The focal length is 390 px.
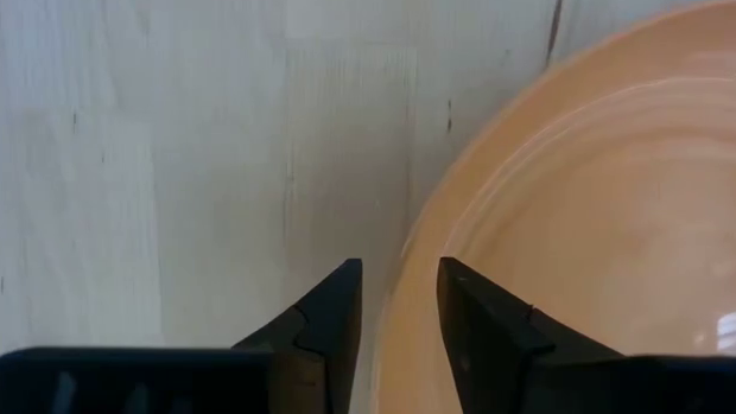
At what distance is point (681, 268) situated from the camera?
14.4cm

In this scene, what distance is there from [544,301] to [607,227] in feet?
0.118

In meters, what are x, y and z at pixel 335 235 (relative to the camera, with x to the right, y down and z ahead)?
(-0.013, 0.011, 0.148)

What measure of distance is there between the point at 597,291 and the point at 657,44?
0.091 m

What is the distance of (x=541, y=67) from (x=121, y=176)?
0.525ft

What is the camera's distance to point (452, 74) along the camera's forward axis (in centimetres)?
14.2

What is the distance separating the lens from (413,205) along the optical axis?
0.481 feet

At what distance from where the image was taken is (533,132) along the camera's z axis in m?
0.136

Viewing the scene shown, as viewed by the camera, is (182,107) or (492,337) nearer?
(492,337)

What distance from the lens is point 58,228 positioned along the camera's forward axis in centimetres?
13.9

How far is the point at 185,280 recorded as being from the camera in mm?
145

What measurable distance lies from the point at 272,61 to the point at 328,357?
0.110m

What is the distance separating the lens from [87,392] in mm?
36

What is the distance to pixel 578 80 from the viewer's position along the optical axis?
135 mm

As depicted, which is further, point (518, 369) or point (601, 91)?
point (601, 91)

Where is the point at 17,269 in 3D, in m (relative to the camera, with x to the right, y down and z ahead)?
(-0.130, 0.023, 0.140)

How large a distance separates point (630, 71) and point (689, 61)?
0.83 inches

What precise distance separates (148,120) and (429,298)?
120mm

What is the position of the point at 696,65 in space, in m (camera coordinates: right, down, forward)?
(0.116, -0.050, 0.136)

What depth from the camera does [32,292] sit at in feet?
0.465

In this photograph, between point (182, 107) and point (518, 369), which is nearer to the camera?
point (518, 369)
